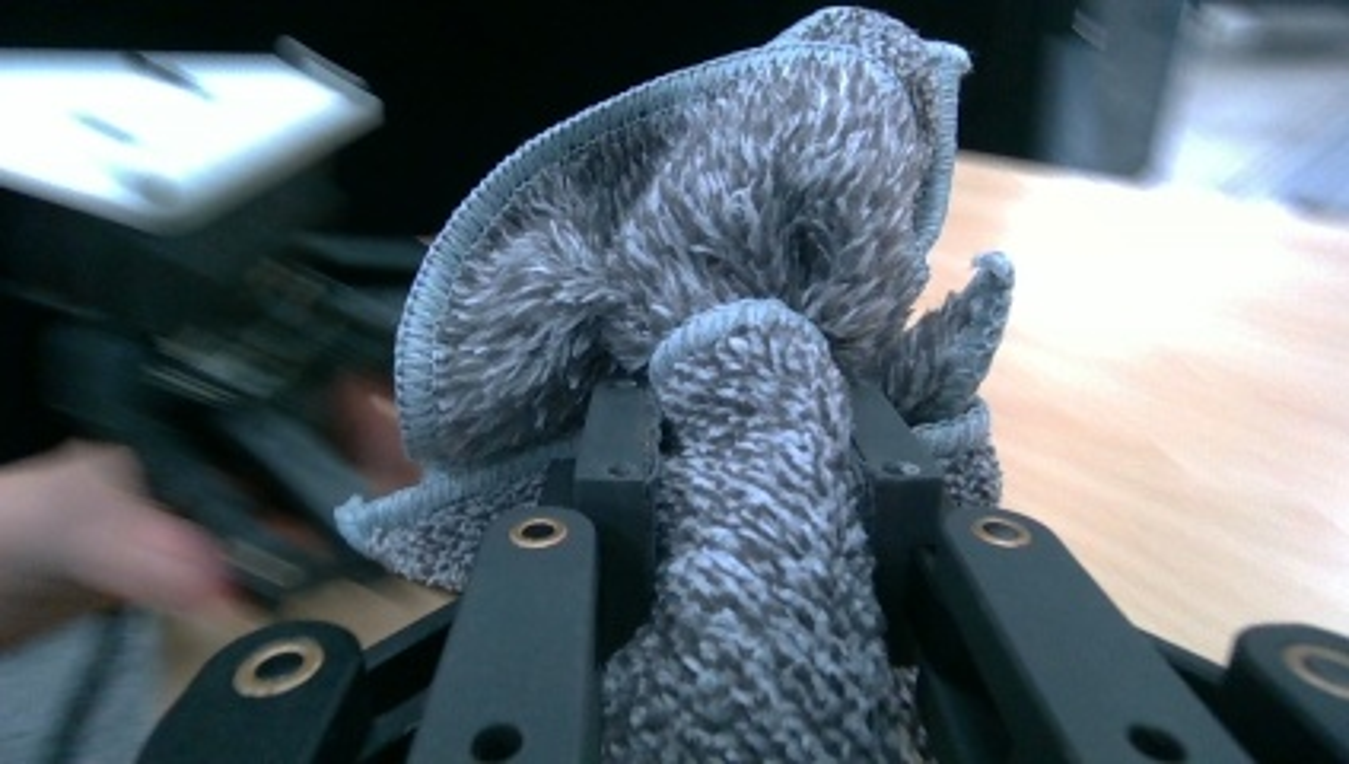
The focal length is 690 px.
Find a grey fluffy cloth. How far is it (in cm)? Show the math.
Position in the image: (691, 246)
Opposite edges: (415, 285), (993, 464)
Apparent size = sqrt((993 - 415)**2 + (464 - 285)**2) = 605 px
Physical size ~ 10.8 cm
Distance from the camera = focal length * physical size / apparent size = 690 * 10.8 / 605 = 12.3 cm
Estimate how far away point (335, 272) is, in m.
0.19
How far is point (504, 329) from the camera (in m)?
0.12
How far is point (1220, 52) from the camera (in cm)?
260.0
